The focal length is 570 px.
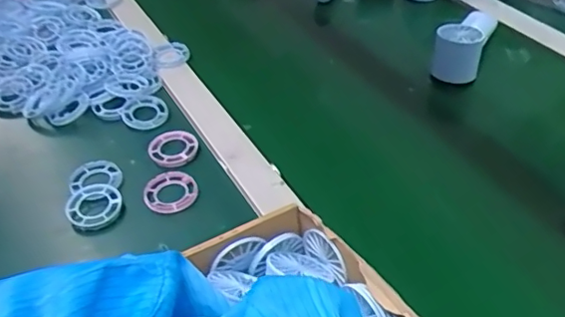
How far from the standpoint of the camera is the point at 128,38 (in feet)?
2.304

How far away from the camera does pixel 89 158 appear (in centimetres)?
58.6

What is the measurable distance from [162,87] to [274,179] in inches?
7.44

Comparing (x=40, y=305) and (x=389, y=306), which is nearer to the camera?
(x=40, y=305)

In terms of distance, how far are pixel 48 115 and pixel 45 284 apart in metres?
0.394

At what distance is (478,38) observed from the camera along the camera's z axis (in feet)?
2.126

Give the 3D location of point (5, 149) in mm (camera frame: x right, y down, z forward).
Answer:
(-295, -10, 608)

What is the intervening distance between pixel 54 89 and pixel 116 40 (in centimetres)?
10.8

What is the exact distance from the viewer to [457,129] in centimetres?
69.5

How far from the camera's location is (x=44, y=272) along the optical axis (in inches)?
11.10

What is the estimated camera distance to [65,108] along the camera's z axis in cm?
62.5

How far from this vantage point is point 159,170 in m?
0.573

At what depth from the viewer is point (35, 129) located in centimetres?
62.3

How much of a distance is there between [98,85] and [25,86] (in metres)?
0.086

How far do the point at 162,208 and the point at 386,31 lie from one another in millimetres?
485

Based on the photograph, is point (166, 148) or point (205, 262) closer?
point (205, 262)

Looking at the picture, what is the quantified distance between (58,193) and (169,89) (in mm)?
179

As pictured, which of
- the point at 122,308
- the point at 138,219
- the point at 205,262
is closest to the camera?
the point at 122,308

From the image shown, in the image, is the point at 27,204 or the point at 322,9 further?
the point at 322,9

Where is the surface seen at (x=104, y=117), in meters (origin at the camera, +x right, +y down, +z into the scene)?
(-0.198, -0.046, 0.634)

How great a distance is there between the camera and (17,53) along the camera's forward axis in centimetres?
69.7

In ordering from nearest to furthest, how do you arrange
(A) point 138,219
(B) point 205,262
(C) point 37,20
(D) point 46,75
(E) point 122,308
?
(E) point 122,308 < (B) point 205,262 < (A) point 138,219 < (D) point 46,75 < (C) point 37,20

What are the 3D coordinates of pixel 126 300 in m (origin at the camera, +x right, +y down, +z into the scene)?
(-0.081, 0.073, 0.295)
